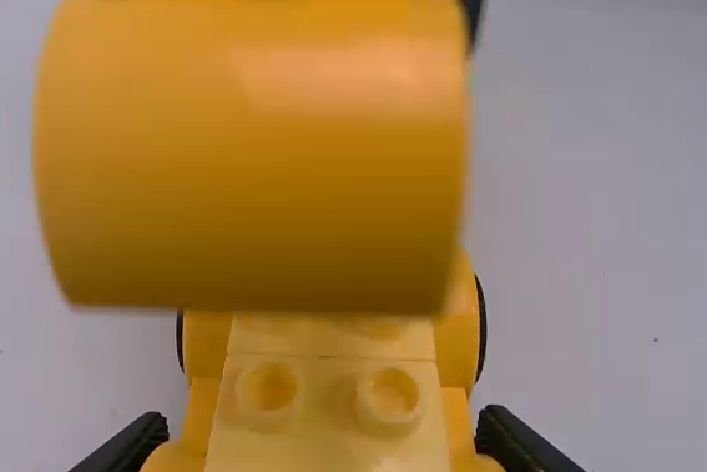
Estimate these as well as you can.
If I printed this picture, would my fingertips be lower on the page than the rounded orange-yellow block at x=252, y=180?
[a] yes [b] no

[a] yes

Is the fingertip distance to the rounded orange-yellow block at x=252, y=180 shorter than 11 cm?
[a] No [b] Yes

[b] Yes

